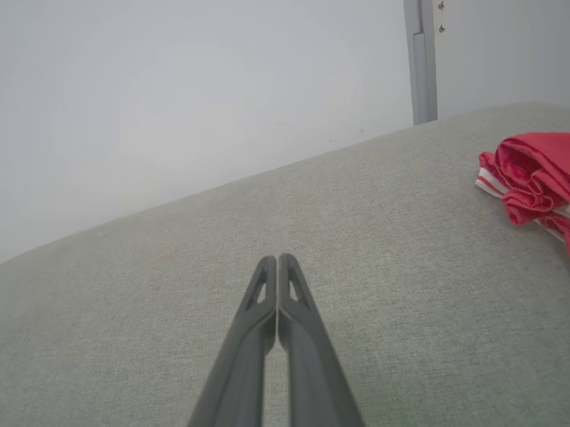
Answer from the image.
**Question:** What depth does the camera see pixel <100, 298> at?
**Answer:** It's about 12.3 inches away.

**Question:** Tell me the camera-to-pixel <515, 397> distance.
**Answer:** Estimated at 5.9 inches.

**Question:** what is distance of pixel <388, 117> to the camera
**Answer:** I'd estimate 25.3 inches.

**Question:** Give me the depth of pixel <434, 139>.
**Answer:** I'd say 14.9 inches.

